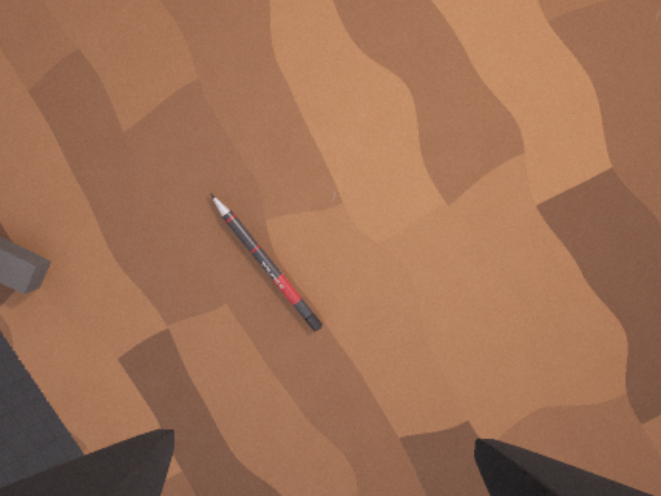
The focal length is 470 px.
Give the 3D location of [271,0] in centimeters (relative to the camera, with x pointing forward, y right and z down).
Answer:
(33.2, -4.3, -17.2)

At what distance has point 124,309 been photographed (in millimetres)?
354

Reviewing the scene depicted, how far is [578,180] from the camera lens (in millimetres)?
367

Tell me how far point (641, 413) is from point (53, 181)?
0.49 m

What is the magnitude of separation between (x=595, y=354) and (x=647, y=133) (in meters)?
0.17

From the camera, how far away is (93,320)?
0.35 metres

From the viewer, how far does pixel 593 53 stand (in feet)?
1.17

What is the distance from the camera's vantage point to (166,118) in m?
0.34

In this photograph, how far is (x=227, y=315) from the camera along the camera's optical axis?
1.185 feet

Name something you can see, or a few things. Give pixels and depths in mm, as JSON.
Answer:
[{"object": "pen", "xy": [267, 264], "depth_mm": 349}, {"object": "block", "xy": [5, 261], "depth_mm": 320}]

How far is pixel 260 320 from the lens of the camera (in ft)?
1.19

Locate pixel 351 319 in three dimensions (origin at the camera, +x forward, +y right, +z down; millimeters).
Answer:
(369, 15, 55)

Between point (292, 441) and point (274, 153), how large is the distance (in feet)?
0.75

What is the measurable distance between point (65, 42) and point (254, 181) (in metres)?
0.17

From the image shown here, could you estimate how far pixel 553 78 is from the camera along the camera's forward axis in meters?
0.35
